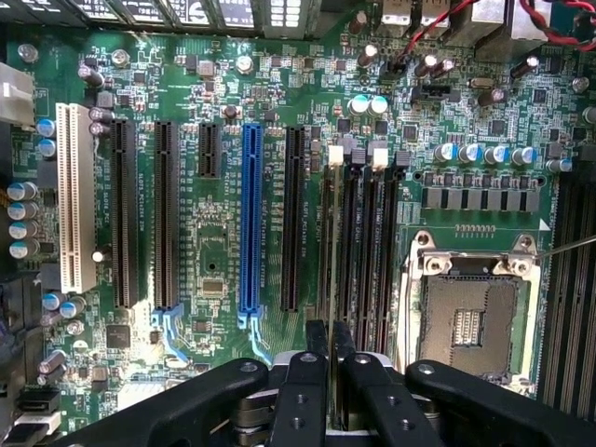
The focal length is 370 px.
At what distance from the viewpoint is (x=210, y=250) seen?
0.182m

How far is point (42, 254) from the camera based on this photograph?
177mm

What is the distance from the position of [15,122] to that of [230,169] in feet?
0.322

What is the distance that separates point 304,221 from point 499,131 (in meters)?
0.109

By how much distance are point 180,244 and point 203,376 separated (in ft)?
0.314

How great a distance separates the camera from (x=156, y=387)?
18.4 centimetres

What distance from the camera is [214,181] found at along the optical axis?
0.179 metres

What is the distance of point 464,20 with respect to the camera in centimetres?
15.7

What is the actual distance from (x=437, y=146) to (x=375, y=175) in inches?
1.35

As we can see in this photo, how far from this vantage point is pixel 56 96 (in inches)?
6.67

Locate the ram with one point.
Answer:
(327, 243)

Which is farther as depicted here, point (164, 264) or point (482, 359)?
point (482, 359)

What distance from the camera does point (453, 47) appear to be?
0.178 m

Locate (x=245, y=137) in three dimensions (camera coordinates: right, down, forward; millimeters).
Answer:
(-24, -41, 167)

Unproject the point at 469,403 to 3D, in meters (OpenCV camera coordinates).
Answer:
(0.042, 0.043, 0.088)

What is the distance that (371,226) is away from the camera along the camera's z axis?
182 millimetres

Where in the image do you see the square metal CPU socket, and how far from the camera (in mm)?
(470, 317), 193 mm

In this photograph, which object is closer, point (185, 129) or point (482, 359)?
point (185, 129)
